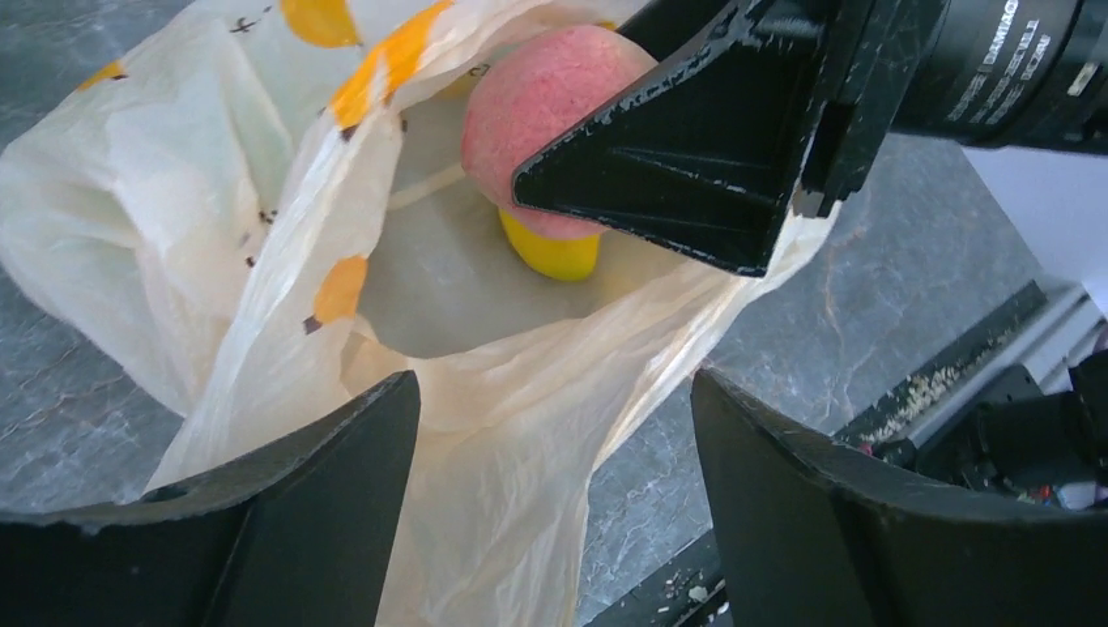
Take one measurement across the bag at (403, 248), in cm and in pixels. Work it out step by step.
True size ≈ 22.9 cm
Edges: (118, 60), (650, 411)
Size in the image = sqrt((650 - 118)^2 + (411 - 60)^2) = 637 px
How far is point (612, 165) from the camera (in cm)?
16.1
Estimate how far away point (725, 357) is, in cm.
35.9
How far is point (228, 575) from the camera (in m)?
0.064
